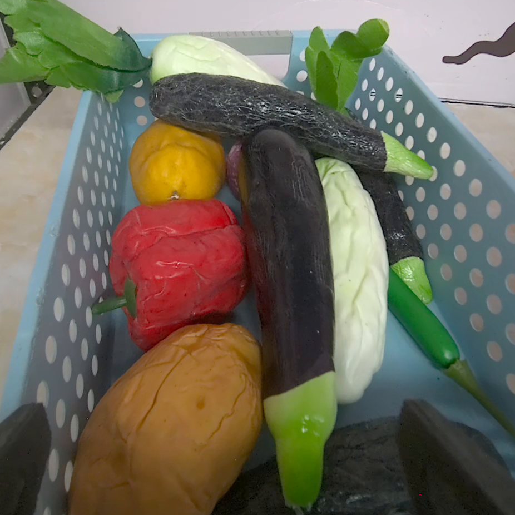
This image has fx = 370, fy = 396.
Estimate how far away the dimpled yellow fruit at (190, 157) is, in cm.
23.5
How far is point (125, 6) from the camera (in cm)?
40.6
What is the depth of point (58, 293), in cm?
14.3
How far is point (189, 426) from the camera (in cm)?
12.3
